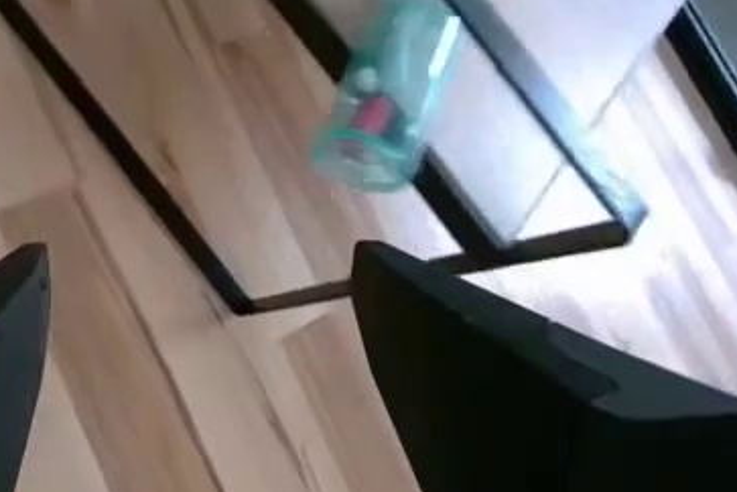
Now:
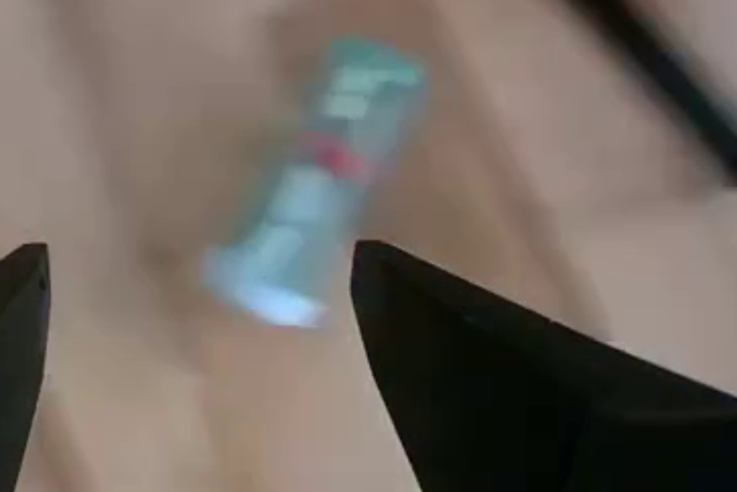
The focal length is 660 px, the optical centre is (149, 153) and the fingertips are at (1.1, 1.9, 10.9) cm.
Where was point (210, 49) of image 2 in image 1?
out of view
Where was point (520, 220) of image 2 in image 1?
[142, 331]
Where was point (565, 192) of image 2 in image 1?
[157, 316]
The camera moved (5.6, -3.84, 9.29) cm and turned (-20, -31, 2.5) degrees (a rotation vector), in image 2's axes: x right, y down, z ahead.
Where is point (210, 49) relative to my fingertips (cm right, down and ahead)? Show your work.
Same point in image 1: out of view, so can't triangulate
Depth by eye ≈ 16.2 cm
Right of the camera = (x − centre x) × depth / focal length = (210 − 149) × 16.2 / 660 = 1.5 cm
Down from the camera = (y − centre y) × depth / focal length = (49 − 153) × 16.2 / 660 = -2.6 cm
Offset = (right, down, depth) − fingertips = (1.5, -2.6, 16.2) − (1.1, 1.9, 10.9) = (0.4, -4.5, 5.3) cm
Would the fingertips close on that exact spot? no
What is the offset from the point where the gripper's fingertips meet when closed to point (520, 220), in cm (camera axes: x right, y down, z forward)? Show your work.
Same point in image 1: (142, 331)
Lens distortion: small
Without the rotation = (142, 331) rotated by (20, 31, -2.5) degrees = (537, 91)
Shift in y = 91 − 220 = -129 px
Pixels from centre = 91 − 153 = -62 px
Depth = (focal length × move down − pixels from centre × move ahead) / shift = (660 × (-3.84) − (-62) × 9.29) / (-129) = (-2534.4 − (-575.98)) / (-129) = -1958.42 / (-129) = 15.2 cm
Right of the camera = (x − centre x) × depth / focal length = (520 − 149) × 15.2 / 660 = 8.5 cm
Down from the camera = (y − centre y) × depth / focal length = (220 − 153) × 15.2 / 660 = 1.5 cm
Offset = (right, down, depth) − fingertips = (8.5, 1.5, 15.2) − (1.1, 1.9, 10.9) = (7.4, -0.4, 4.3) cm
Would the fingertips close on that exact spot? no
